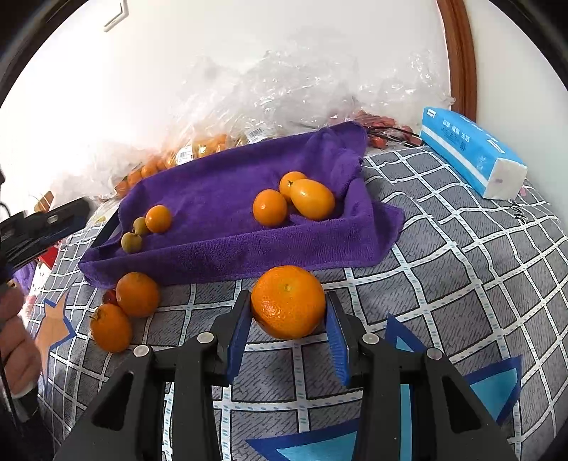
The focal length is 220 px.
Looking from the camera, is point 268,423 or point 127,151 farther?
point 127,151

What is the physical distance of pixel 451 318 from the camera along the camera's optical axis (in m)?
0.103

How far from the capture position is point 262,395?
3.97 inches

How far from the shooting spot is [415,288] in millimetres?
127

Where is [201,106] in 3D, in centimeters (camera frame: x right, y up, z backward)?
(-17.3, 27.0, -35.0)

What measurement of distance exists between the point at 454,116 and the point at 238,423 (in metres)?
0.384

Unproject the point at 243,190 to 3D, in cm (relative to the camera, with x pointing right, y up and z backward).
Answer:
(-5.5, 6.5, -26.5)

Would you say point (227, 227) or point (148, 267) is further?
point (227, 227)

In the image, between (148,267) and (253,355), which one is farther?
(148,267)

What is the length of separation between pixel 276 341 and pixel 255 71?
45.5cm

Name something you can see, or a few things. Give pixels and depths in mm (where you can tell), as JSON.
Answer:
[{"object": "mandarin", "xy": [288, 301], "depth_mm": 102}, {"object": "blue tissue pack", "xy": [472, 153]}, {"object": "checked bedspread", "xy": [462, 270], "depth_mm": 115}, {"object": "purple towel", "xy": [220, 192], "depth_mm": 277}]

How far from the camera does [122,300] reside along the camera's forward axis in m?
0.137

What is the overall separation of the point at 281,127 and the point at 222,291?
0.922 feet

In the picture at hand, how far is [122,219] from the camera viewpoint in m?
0.251

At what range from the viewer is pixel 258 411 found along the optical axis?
3.67 inches

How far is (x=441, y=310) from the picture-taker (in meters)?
0.109

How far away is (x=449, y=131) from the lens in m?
0.192

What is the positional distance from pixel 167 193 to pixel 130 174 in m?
0.173
